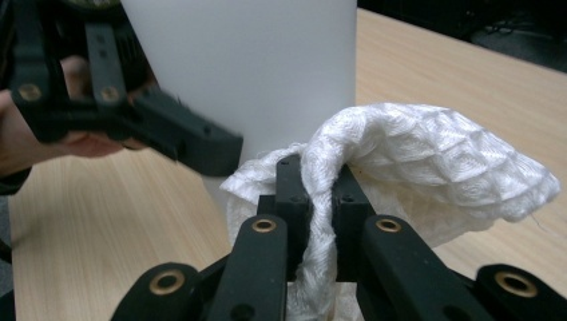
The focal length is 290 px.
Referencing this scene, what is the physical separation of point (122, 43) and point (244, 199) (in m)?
0.090

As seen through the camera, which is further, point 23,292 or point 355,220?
point 23,292

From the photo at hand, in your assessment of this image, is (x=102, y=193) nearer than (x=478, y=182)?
No

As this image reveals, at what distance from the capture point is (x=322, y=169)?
0.285 feet

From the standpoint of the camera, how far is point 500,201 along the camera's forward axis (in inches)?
3.60

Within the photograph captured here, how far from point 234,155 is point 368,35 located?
450 millimetres

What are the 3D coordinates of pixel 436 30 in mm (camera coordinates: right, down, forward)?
(795, -676, 1483)

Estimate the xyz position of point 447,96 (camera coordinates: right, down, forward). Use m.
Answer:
(0.200, -0.078, 0.349)

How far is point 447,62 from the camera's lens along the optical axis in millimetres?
399

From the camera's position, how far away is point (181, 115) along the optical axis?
97 millimetres

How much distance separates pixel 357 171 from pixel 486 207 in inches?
1.72

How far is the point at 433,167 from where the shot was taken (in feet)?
0.312

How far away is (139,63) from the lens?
5.54 inches

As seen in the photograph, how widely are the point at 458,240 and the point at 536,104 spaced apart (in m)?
0.216

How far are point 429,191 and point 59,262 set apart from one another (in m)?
0.296

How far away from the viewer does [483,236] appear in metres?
0.230

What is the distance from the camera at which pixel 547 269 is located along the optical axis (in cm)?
20.8

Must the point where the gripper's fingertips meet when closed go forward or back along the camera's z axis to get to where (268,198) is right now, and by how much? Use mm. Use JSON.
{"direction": "back", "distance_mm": 22}

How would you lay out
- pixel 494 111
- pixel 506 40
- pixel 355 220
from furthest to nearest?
1. pixel 506 40
2. pixel 494 111
3. pixel 355 220

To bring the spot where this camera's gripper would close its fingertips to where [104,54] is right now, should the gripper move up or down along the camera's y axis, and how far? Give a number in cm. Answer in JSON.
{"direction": "up", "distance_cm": 4.9}

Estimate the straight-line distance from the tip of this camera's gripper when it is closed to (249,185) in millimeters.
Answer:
24

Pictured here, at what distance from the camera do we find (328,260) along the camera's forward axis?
78 mm

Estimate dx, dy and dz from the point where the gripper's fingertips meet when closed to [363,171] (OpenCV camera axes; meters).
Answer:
(0.023, -0.004, 0.002)

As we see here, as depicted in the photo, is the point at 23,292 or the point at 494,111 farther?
the point at 494,111

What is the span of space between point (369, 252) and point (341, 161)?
0.032m

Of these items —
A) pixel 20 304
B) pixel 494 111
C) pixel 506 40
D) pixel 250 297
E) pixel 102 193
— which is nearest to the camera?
pixel 250 297

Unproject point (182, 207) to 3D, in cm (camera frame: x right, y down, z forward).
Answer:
(-9.5, 4.5, 27.7)
